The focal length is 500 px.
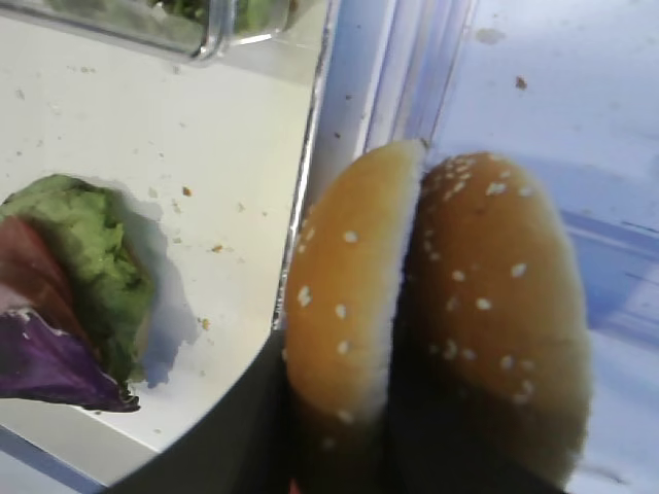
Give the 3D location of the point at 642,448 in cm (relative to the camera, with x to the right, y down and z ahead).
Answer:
(10.6, 7.4, 17.3)

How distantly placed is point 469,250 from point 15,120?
22.0 cm

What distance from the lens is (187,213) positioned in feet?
0.69

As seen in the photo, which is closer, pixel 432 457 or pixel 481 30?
pixel 432 457

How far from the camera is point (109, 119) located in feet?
0.68

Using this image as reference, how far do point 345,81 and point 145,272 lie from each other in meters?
0.12

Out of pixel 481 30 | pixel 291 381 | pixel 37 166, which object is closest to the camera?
pixel 291 381

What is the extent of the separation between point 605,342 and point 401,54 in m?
0.11

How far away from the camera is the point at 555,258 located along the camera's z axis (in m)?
0.09

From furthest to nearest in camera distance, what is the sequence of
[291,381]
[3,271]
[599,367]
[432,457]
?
[3,271]
[599,367]
[291,381]
[432,457]

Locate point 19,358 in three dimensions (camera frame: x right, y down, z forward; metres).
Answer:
(-0.124, 0.050, 0.200)

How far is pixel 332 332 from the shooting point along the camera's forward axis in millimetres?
82

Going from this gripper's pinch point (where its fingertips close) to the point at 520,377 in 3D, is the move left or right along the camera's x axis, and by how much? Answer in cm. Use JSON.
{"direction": "right", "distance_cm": 3.3}

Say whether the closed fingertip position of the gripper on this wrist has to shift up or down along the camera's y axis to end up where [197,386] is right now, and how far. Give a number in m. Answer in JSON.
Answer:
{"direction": "down", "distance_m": 0.042}

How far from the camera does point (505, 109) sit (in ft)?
0.50

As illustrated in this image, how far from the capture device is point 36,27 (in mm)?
205

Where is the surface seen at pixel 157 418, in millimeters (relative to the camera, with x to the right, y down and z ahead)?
(-91, 97, 264)

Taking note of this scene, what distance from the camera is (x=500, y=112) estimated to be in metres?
0.15

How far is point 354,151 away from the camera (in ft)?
0.57

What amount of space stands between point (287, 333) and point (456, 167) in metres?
0.05

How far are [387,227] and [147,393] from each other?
217 mm

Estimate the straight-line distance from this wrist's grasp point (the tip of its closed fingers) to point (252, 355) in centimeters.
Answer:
11.2

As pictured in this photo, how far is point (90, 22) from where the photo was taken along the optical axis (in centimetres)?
18.9

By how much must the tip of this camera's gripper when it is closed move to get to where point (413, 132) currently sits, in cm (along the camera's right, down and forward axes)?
(2.7, -6.6, 4.6)

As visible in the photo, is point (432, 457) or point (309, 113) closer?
point (432, 457)

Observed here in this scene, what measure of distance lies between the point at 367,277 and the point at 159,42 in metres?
0.09

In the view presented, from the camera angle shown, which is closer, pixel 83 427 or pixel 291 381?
pixel 291 381
